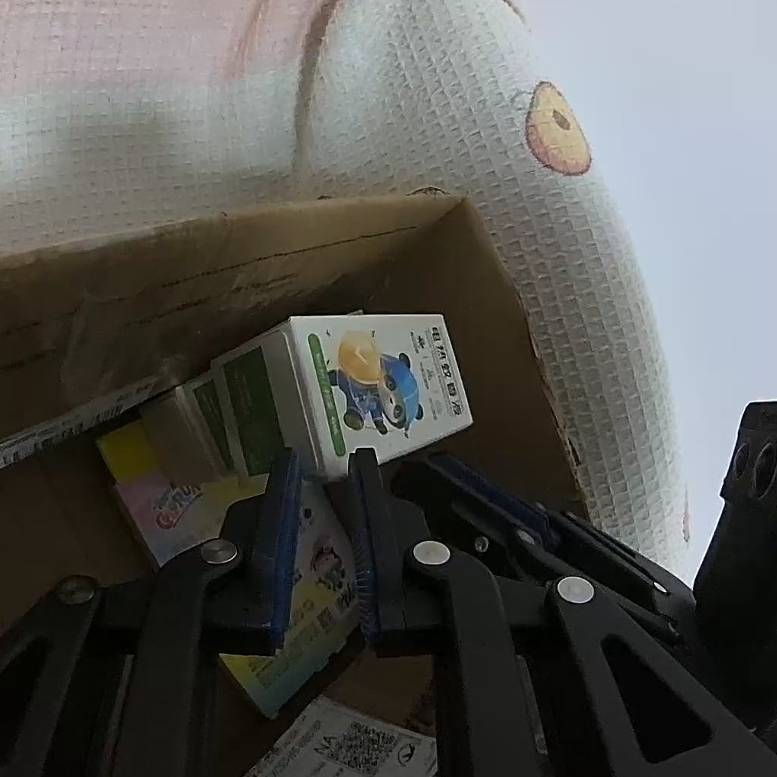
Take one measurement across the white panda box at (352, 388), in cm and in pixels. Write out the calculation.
Actual span ~ 9.0 cm
Opposite edges: (225, 422), (456, 361)
Span in the image = sqrt((456 - 225)**2 + (422 - 361)**2) = 239 px
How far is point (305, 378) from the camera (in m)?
0.131
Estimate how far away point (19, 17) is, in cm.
17.5
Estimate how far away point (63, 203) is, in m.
0.244
